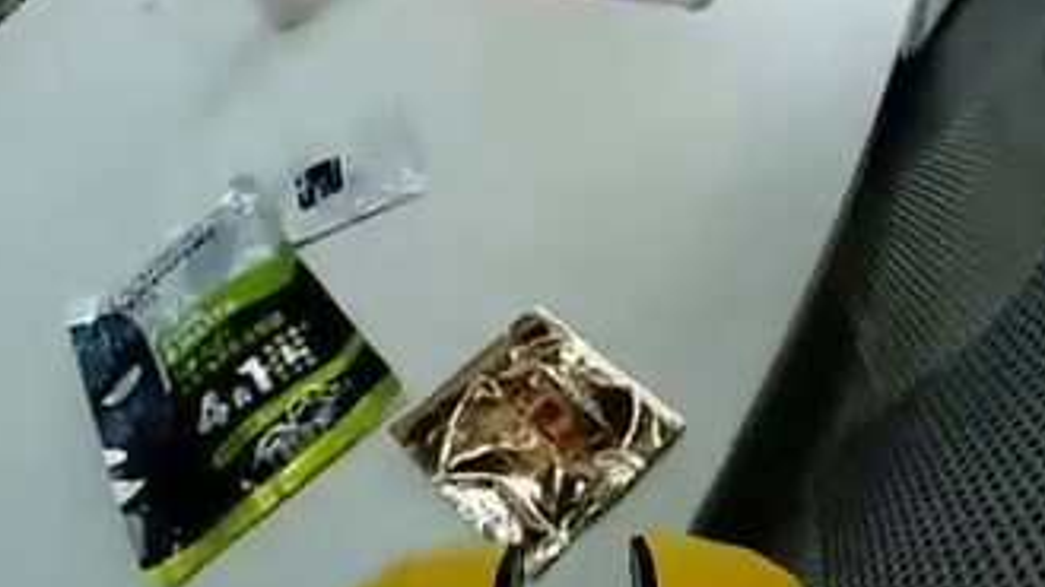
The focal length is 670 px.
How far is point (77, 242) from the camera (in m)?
0.293
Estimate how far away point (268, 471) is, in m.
0.190
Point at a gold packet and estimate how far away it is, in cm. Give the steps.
Pixel: (535, 429)
Edges: (455, 509), (606, 358)
Size in the image = sqrt((606 - 455)^2 + (509 - 358)^2) = 214 px
Actual size ≈ 6.2 cm
Distance = focal length * actual size / size in the image = 670 * 6.2 / 214 = 19.4 cm
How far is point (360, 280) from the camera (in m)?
0.236
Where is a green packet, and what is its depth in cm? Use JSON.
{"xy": [223, 375], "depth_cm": 21.6}
